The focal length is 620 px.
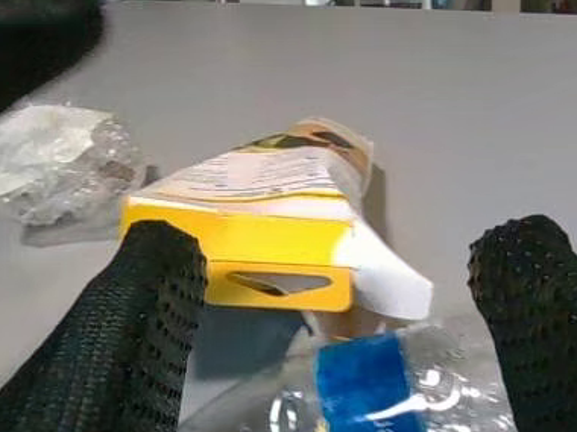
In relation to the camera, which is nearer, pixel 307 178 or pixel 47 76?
pixel 47 76

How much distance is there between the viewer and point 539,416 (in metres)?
0.081

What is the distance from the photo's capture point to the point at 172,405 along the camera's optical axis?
0.272 ft

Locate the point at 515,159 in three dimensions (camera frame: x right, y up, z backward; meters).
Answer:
(0.125, 0.031, -0.334)

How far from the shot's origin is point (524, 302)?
0.284ft

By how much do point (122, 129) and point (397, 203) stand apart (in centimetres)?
18.6

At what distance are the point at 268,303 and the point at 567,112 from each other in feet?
0.865

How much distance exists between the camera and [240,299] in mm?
207

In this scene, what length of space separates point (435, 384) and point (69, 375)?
0.400 ft

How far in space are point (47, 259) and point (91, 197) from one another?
0.043 meters

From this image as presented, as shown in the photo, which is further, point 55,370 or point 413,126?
point 413,126

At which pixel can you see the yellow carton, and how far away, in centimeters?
[254,237], 21.0 centimeters

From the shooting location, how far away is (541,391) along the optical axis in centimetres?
8.1

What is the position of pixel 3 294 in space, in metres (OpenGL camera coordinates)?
(-0.142, -0.039, -0.308)

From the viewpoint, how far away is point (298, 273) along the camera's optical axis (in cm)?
20.4

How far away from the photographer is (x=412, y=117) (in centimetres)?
40.9

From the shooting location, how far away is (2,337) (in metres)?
0.277

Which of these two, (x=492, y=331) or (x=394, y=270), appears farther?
(x=394, y=270)

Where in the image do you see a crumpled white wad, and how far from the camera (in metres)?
(50, 156), 0.358 metres
